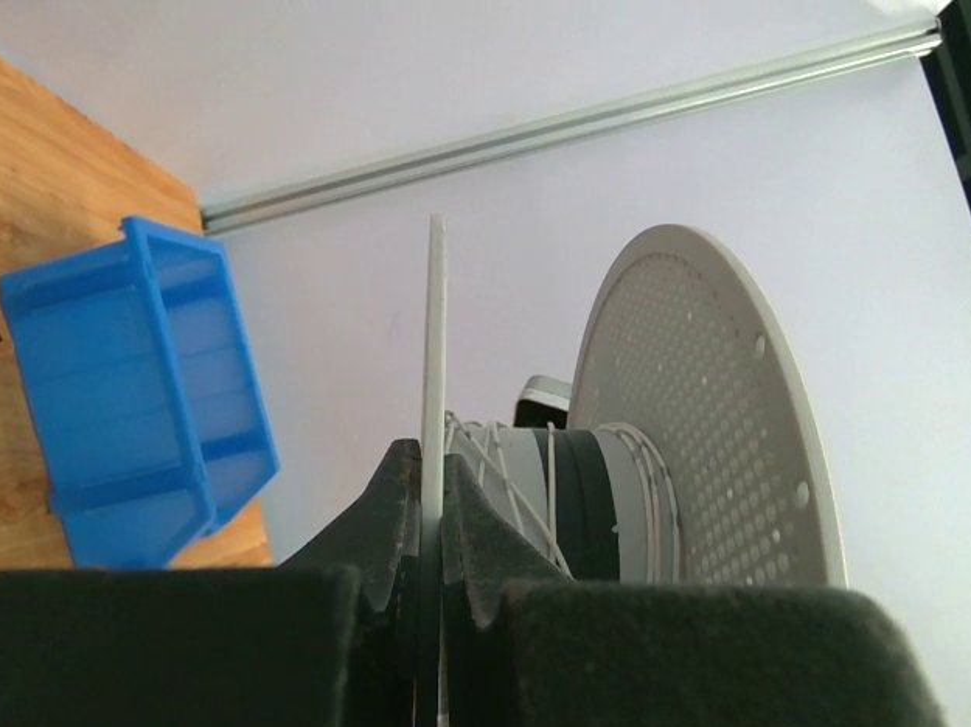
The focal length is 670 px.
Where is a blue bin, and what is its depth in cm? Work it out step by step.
Pixel: (123, 314)
Endpoints: (104, 248), (181, 548)
Size in pixels = √((181 − 104)² + (548 − 248)²) = 310 px
Real size ≈ 20.5 cm
Depth = focal length × real size ÷ size in pixels = 670 × 20.5 ÷ 310 = 44.3 cm
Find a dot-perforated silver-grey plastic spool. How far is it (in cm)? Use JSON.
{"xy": [685, 373], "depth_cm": 16.5}
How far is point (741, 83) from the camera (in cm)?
85.5
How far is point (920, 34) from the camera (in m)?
0.818
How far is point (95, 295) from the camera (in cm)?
44.3
